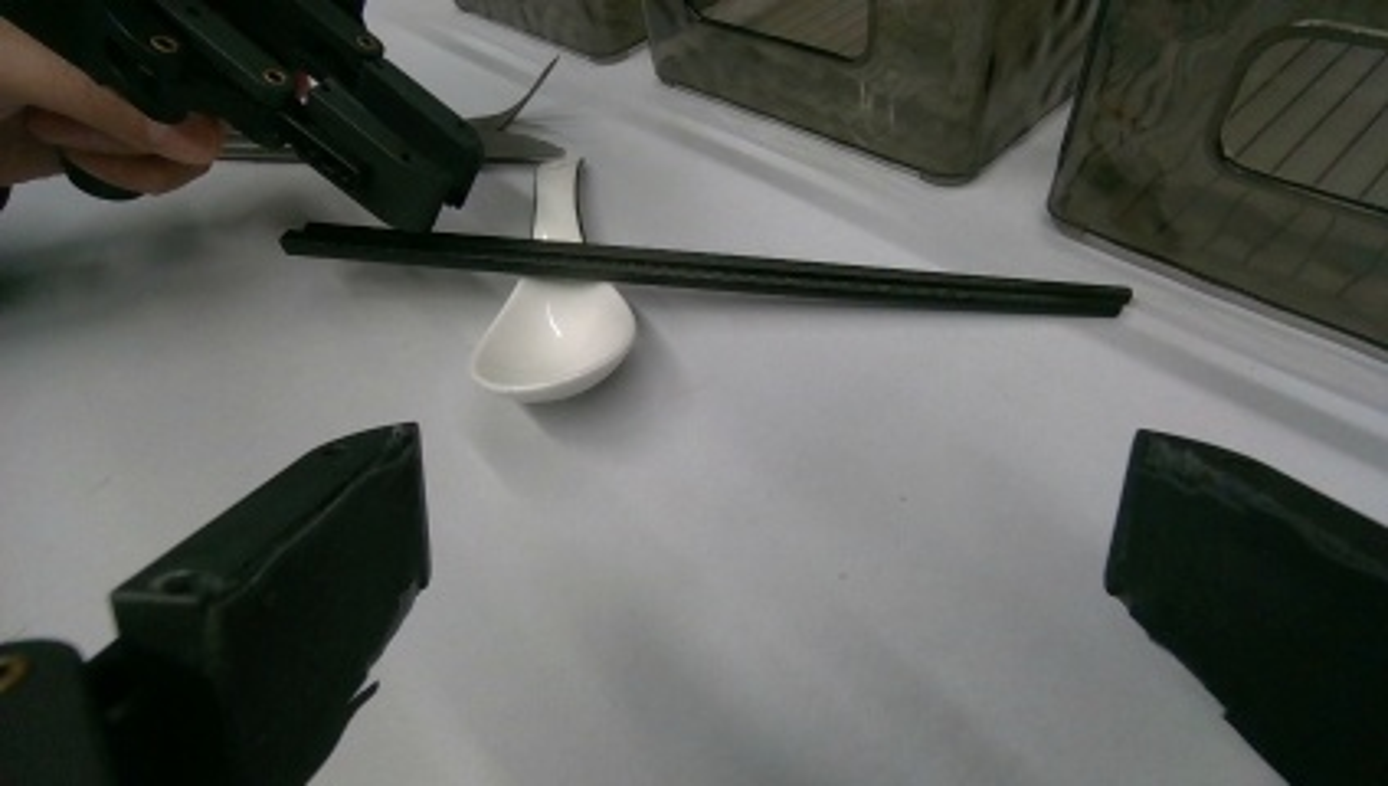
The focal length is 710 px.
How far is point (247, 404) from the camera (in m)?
0.211
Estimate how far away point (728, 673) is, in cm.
13.5
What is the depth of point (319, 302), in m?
0.238
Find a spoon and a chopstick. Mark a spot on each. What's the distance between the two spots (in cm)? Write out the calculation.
Spoon: pixel (551, 342), depth ≈ 19.2 cm
Chopstick: pixel (705, 273), depth ≈ 19.4 cm
Offset across the image ≈ 4.5 cm
Depth offset = 19.4 - 19.2 = 0.2 cm
Straight-line distance = √(offset across the image² + depth offset²) = √(4.5² + 0.2²) = 4.5 cm
